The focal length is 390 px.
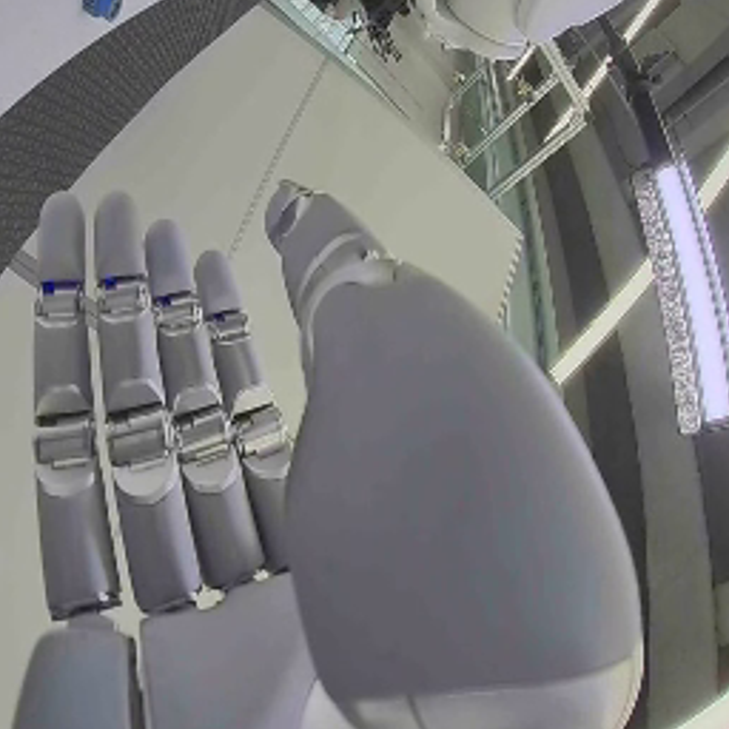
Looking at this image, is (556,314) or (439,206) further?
(556,314)

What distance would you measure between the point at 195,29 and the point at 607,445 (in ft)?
8.824

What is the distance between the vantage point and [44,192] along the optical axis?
265 mm

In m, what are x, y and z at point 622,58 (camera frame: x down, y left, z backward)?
(-0.463, -0.509, -0.563)

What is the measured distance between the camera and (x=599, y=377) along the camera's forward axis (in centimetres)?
240.0

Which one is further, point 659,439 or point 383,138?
point 659,439

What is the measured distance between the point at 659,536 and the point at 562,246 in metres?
1.882

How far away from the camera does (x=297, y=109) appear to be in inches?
50.72

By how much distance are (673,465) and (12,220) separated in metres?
2.724

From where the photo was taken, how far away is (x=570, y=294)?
106.91 inches

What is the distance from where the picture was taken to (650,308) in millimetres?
2148

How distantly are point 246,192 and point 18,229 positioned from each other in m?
1.171

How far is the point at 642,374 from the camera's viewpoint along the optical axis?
2139mm

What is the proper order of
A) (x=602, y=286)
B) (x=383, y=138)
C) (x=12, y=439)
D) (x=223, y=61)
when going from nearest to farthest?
(x=12, y=439) → (x=223, y=61) → (x=383, y=138) → (x=602, y=286)

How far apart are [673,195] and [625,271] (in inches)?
89.11

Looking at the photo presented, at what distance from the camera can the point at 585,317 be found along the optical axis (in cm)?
256.6

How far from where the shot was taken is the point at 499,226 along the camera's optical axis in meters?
1.440

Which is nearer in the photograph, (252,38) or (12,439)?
(12,439)

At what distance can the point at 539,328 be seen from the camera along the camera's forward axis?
2.758 m

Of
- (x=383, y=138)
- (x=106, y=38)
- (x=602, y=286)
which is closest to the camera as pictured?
(x=106, y=38)

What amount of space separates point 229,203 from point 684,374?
1381mm

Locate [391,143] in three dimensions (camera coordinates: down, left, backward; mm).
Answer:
(-636, -104, -1306)

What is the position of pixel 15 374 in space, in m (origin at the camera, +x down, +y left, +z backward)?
(0.031, 0.887, -0.738)
